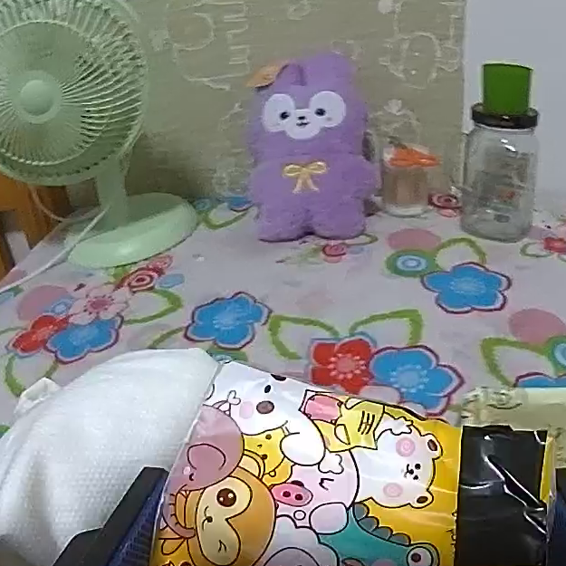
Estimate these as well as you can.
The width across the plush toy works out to 12 cm.
